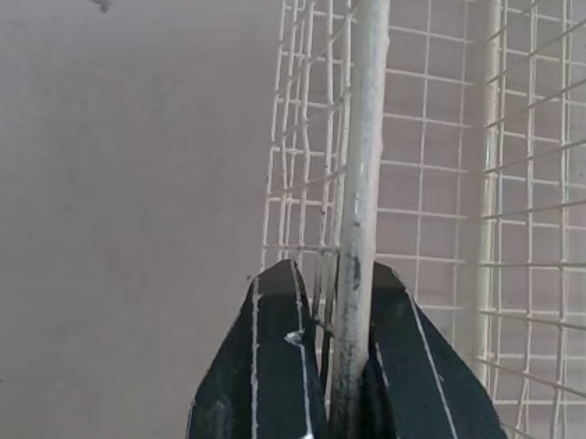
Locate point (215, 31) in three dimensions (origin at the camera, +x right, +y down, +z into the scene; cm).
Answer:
(-2.5, -5.9, 17.0)

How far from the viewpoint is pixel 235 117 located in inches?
6.69

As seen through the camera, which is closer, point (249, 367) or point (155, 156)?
point (249, 367)

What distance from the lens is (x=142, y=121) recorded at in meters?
0.163

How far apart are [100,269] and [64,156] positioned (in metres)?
0.034

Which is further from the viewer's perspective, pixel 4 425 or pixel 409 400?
pixel 4 425

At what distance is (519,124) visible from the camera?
19.7 cm

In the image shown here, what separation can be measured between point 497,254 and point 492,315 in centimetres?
2.1

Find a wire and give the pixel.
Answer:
[362, 89]

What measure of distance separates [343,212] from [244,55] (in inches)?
4.67

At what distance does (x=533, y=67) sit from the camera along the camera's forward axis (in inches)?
7.88

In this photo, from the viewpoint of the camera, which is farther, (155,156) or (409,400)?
(155,156)

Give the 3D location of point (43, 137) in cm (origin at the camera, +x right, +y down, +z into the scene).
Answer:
(-7.2, -2.4, 15.5)

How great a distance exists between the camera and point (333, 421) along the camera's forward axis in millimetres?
67

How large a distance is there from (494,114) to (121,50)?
5.00 inches

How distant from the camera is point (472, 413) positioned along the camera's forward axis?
2.47 inches

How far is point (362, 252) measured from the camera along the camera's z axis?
6.7cm

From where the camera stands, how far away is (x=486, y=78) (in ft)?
0.636
